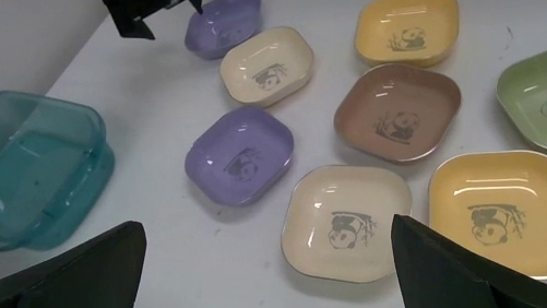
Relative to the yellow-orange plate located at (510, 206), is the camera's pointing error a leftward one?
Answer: yes
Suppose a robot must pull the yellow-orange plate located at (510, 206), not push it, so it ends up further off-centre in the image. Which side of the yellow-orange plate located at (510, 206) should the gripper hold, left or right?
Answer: right
